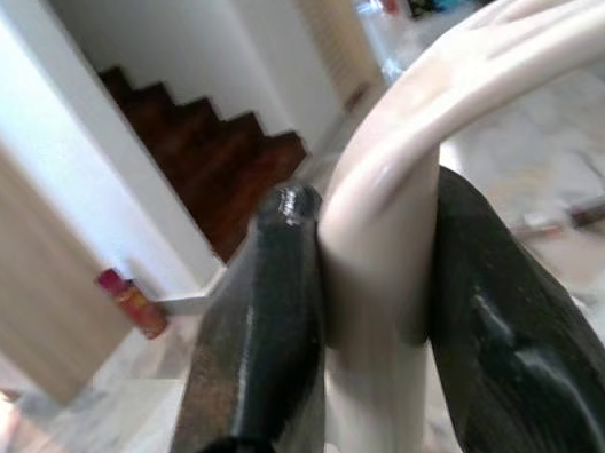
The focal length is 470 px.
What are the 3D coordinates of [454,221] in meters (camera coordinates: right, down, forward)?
(0.023, -0.001, 0.071)

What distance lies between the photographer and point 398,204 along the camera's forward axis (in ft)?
0.208

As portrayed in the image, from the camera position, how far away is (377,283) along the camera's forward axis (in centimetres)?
7.1

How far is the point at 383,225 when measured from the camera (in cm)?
6.5

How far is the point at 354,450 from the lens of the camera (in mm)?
100

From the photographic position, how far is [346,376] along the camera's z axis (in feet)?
0.288

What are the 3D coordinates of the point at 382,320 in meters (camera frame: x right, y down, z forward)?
(0.013, 0.015, 0.076)

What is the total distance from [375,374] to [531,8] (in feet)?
0.219

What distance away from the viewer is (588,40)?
0.071 metres

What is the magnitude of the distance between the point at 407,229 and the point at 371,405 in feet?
0.139

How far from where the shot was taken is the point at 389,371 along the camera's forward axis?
0.275 ft

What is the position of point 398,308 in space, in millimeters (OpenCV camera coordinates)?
(15, 13, 74)

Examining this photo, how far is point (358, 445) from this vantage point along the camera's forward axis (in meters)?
0.099

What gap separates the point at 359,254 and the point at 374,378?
0.098ft

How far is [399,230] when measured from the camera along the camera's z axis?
0.216 feet
